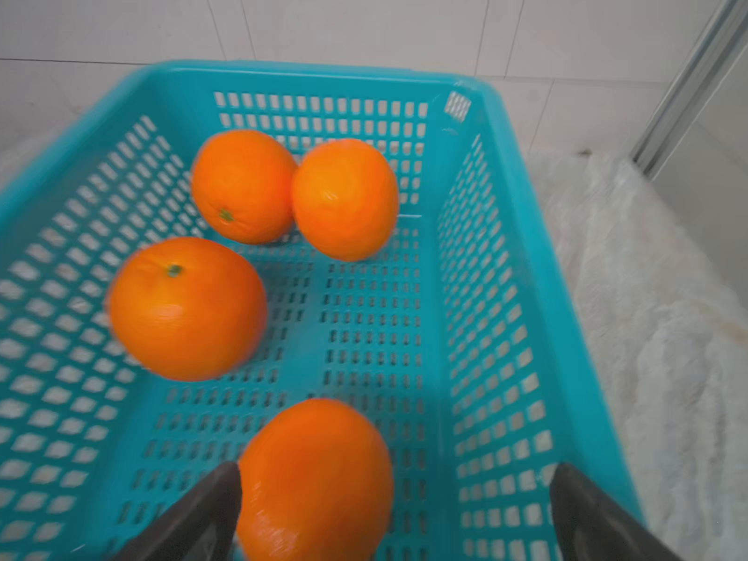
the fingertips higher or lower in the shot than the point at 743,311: lower
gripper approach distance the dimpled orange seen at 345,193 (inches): 5.6
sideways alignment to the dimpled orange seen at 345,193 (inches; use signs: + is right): -1.3
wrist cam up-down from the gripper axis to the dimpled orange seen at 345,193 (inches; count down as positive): -2.1
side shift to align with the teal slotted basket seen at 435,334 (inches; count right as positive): 1.2
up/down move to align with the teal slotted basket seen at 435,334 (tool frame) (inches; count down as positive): 1.5
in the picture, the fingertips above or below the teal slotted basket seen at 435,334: below
